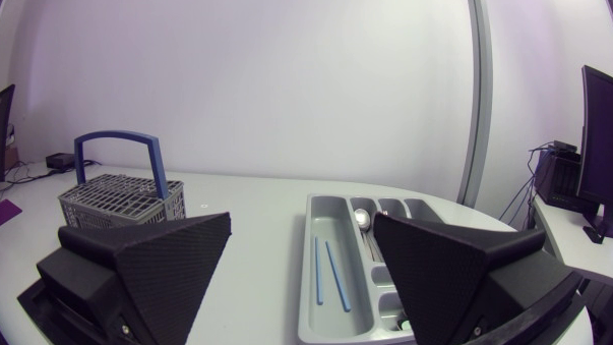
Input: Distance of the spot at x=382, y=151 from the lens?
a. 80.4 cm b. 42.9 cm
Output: a
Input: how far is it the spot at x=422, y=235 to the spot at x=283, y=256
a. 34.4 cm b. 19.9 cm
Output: a
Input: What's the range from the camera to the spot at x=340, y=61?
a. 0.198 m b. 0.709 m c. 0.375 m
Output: b
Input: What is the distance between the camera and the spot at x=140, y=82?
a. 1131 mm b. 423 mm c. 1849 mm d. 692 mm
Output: d
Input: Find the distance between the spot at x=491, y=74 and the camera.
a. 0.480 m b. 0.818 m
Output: a
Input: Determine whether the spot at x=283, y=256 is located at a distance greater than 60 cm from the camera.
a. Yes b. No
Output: b
